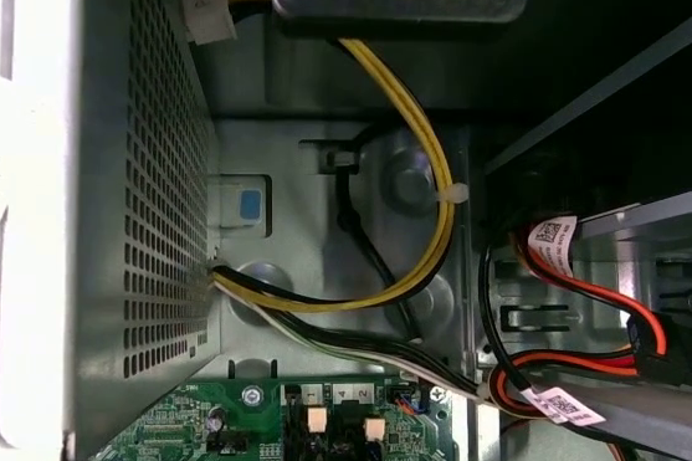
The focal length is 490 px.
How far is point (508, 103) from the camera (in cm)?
18.9
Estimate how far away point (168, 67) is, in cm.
10.4
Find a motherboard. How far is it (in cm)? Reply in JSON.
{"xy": [213, 442], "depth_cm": 18.8}
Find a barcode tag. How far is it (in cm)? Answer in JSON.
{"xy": [549, 237], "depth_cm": 14.2}
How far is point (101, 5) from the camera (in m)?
0.062
